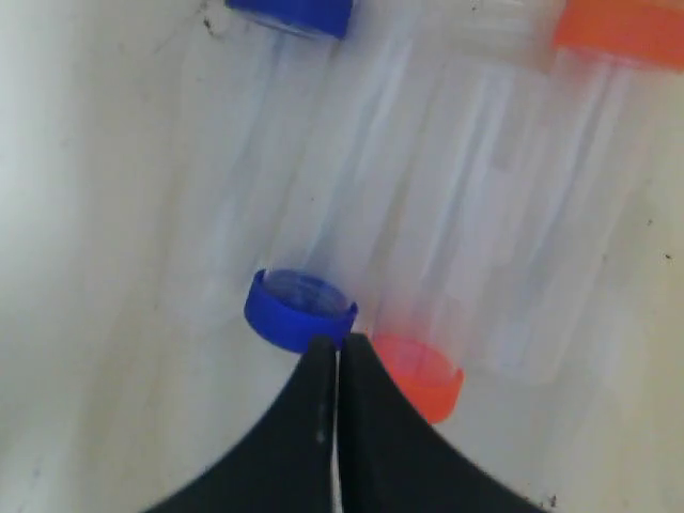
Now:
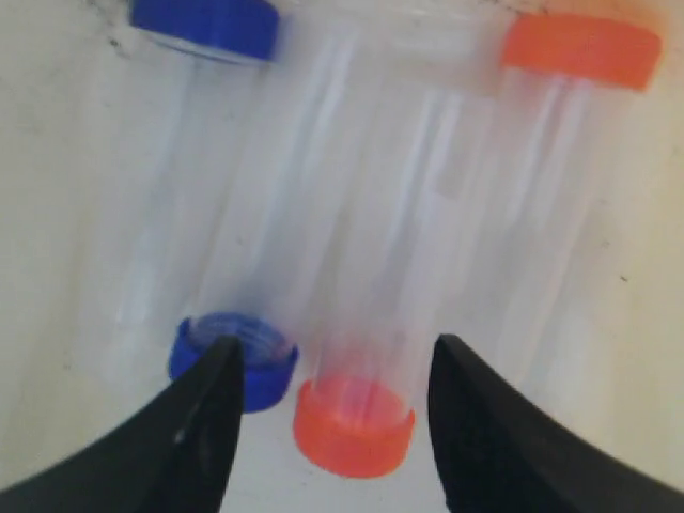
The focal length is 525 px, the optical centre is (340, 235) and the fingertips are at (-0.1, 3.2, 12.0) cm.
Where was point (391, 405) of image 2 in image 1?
[441, 365]
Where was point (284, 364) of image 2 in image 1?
[347, 318]
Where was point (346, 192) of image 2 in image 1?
[406, 163]
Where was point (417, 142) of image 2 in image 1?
[472, 118]
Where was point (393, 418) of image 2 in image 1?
[443, 376]
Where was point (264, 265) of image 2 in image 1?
[329, 230]
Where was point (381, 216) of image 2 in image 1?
[436, 187]
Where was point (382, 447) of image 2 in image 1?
[432, 397]
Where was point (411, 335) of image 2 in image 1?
[460, 304]
